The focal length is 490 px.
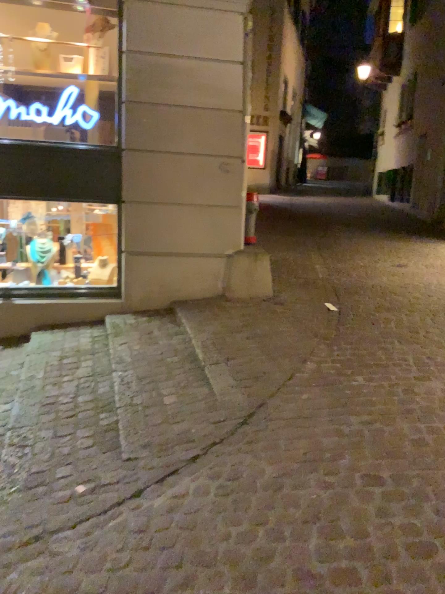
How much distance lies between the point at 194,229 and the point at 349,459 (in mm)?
2962

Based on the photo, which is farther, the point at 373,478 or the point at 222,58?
the point at 222,58

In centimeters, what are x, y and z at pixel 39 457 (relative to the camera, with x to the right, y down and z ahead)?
(-96, 87, 259)

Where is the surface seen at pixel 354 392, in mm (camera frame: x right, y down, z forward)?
(807, 616, 2990)

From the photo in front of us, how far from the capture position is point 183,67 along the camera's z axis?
445 cm

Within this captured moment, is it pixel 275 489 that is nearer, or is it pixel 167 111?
pixel 275 489

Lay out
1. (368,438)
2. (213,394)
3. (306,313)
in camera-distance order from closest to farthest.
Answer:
(368,438)
(213,394)
(306,313)

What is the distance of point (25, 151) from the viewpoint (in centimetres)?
439

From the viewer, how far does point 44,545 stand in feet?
6.47

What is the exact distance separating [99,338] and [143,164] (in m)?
1.65

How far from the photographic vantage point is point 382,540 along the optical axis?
180 centimetres

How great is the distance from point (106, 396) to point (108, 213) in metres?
2.13

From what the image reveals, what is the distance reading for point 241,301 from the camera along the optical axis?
4.69m

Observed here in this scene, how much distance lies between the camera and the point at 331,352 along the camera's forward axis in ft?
11.8

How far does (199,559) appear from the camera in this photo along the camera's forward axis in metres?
1.79

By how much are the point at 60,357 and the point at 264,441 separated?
2.02m

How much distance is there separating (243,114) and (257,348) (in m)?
2.29

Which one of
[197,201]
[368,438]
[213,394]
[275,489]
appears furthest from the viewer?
[197,201]

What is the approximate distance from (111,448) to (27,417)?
72 cm

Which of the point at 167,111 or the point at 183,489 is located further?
the point at 167,111

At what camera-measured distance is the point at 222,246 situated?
16.0ft

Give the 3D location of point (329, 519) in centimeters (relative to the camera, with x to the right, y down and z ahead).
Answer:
(42, 90, 194)

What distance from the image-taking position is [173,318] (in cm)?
450
